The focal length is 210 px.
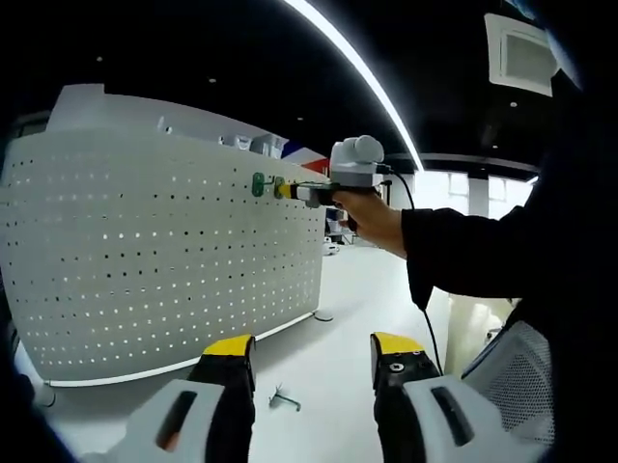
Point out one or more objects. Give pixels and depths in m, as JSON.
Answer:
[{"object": "white tabletop", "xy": [339, 356], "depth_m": 0.352}]

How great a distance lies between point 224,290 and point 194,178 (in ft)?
0.62

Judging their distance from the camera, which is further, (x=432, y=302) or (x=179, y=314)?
(x=432, y=302)

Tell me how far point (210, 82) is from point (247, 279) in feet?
9.09

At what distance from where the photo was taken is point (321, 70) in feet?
6.31

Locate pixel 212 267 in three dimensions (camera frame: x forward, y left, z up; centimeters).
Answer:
(30.0, 15.8, -4.4)

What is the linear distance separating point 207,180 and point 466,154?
5.59 meters

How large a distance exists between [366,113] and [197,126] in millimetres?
2732

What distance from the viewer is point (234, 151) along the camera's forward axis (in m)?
0.30

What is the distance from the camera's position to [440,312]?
1.745 feet

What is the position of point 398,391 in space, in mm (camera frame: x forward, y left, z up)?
(55, -32, -55)

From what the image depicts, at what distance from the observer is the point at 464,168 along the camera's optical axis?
420.8cm

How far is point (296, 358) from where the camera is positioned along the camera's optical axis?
1.119 ft

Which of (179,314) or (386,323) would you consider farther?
(386,323)

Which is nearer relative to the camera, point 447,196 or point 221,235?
point 221,235

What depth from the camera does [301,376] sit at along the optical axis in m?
0.29

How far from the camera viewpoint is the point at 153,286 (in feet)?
0.72

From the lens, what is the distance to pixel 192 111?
6.780 ft
